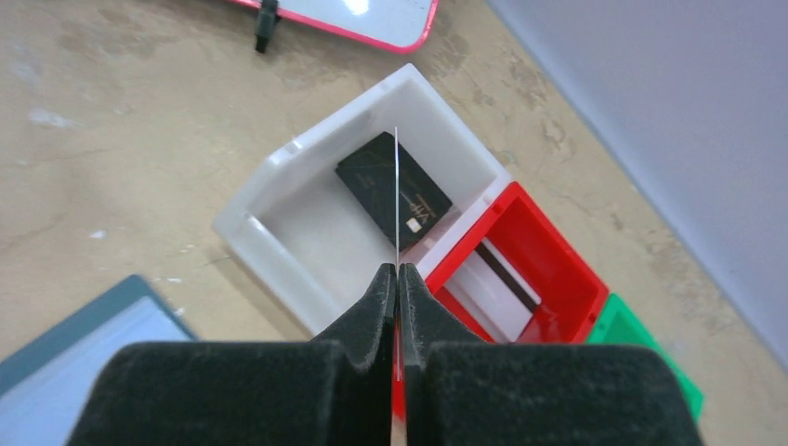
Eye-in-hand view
Which side, left or right, should the arm veer to avoid clipping the slate-blue card holder @ x=85, y=334?
Right.
If this photo were cropped to just its left half, would most of the slate-blue card holder @ x=85, y=334 survive the crop?
Yes.
